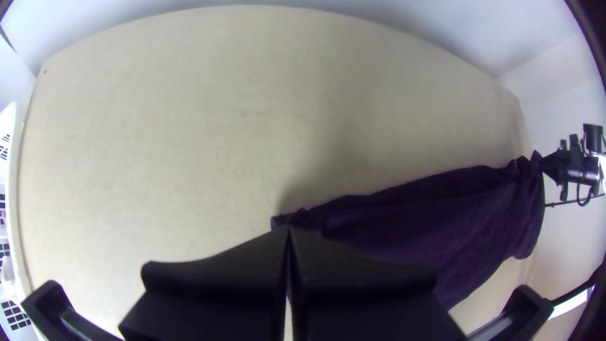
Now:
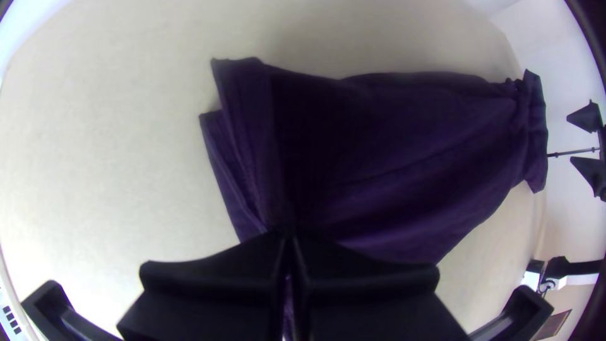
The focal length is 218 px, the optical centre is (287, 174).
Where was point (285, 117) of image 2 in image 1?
[366, 220]
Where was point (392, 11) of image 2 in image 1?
[437, 111]
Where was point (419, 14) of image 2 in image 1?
[454, 108]
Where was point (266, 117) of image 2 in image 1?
[355, 221]
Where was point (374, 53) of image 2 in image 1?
[422, 159]
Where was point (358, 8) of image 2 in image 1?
[414, 113]
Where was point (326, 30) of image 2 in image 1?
[393, 140]
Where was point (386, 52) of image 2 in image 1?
[429, 157]
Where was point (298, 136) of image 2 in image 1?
[372, 235]
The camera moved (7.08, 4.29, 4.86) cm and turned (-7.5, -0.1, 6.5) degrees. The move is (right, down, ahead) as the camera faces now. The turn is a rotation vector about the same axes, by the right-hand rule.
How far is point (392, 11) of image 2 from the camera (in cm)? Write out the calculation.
In image 1: (437, 111)
Lens distortion: too large to triangulate
Depth ~ 16.5 cm
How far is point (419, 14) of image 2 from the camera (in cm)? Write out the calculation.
In image 1: (454, 108)
Lens distortion: too large to triangulate
Depth ~ 17.6 cm
